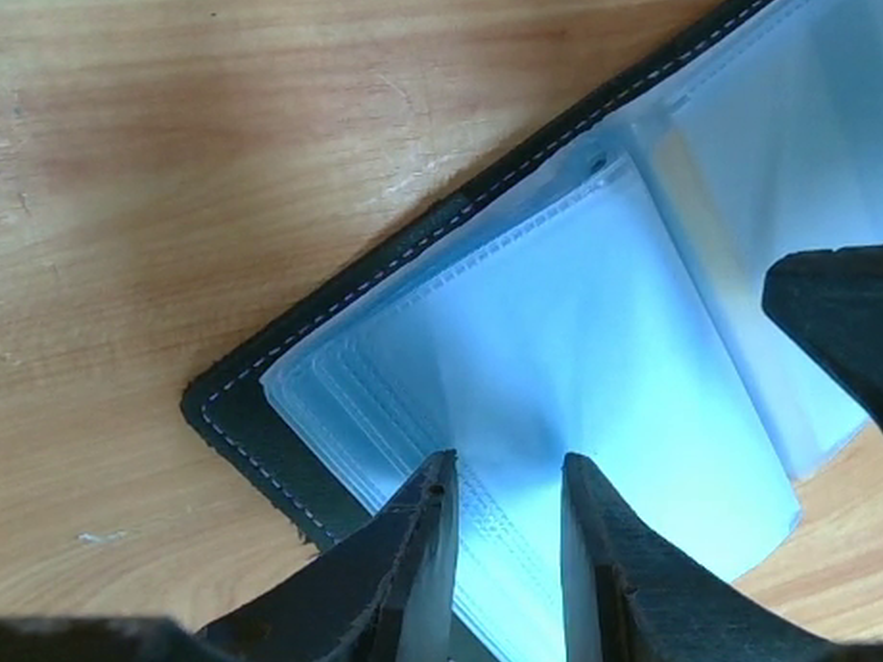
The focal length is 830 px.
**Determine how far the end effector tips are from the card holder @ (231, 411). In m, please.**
0.048

